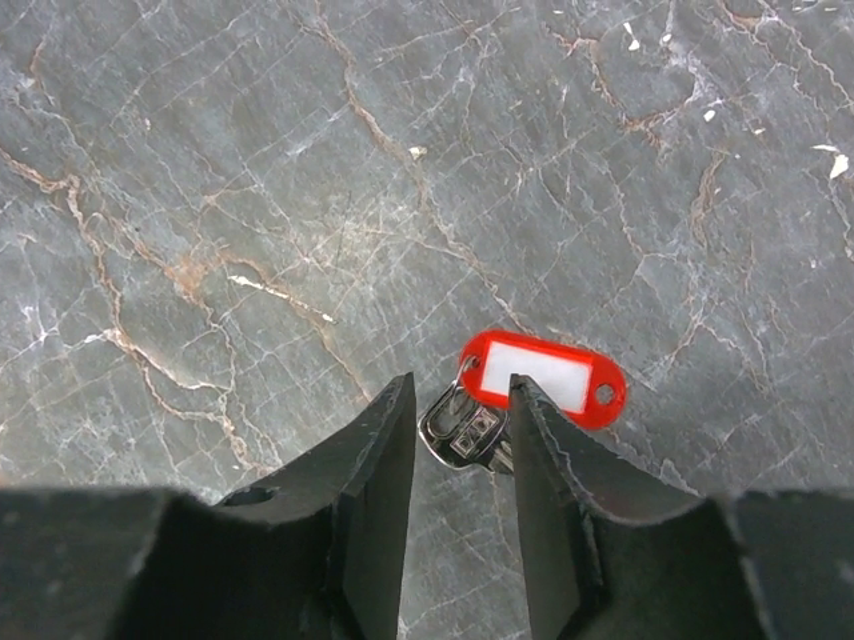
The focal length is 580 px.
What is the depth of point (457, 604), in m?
0.16
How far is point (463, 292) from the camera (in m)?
0.17
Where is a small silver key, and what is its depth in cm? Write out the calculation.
Location: (461, 427)
Edge pixels: (452, 467), (490, 408)
Size in the image = sqrt((490 - 452)**2 + (467 - 408)**2) = 70 px
Real size ~ 2.0 cm
Depth = focal length * real size / size in the image = 580 * 2.0 / 70 = 16.6 cm
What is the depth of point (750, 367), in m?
0.17
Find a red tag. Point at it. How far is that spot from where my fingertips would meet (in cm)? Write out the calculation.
Where the fingertips would meet: at (462, 387), depth ~ 15.0 cm
Red tag: at (575, 374), depth ~ 16.6 cm
Ahead = object depth - fingertip depth = 16.6 - 15.0 = 1.6 cm
Right of the fingertips ~ 3.3 cm
Down from the fingertips ~ -0.2 cm
Total distance = sqrt(ahead**2 + right**2 + down**2) = sqrt(1.6**2 + 3.3**2 + (-0.2)**2) = 3.7 cm
